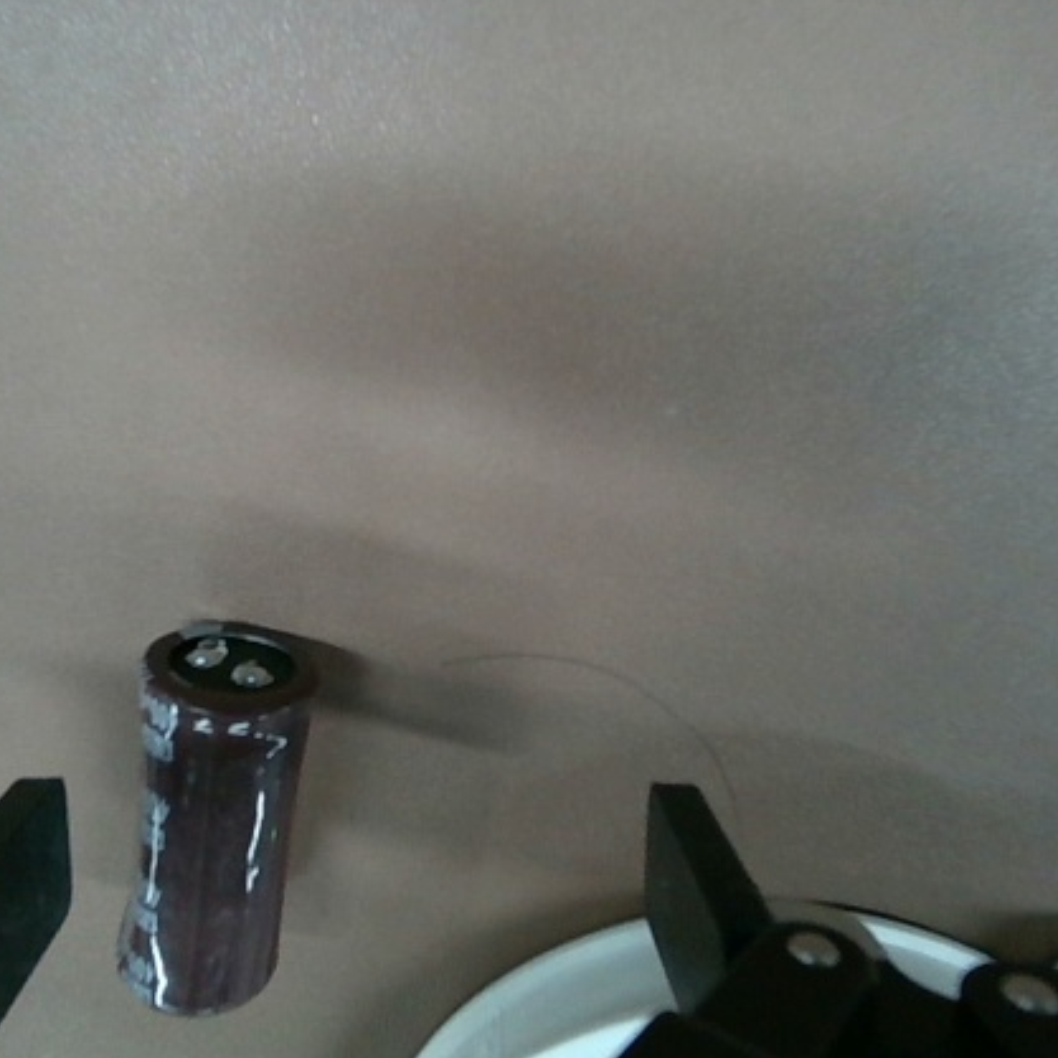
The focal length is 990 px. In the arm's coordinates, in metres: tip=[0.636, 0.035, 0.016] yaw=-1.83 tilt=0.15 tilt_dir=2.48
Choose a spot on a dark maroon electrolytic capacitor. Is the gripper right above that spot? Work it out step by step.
Dark maroon electrolytic capacitor: pixel (227, 693)
Where the gripper would land: (371, 769)
Offset right in the picture ≈ -0.020 m
Offset up in the picture ≈ 0.027 m
Picture right, in the arm's axes = (cos(yaw), sin(yaw)) = (cos(-1.83), sin(-1.83)) = (-0.256, -0.967)
Picture up, in the arm's axes = (-sin(yaw), cos(yaw)) = (0.967, -0.256)
Move = offset right × picture right + offset up × picture up = -0.020 × (-0.256, -0.967) + 0.027 × (0.967, -0.256) = (0.031, 0.012) m
New position = tip + move = (0.636, 0.035) + (0.031, 0.012) = (0.667, 0.047) m
Distance to move = √(0.031² + 0.012²) = 0.033 m
Lined up (within 0.02 m)? 0.033 ≥ 0.02, so no
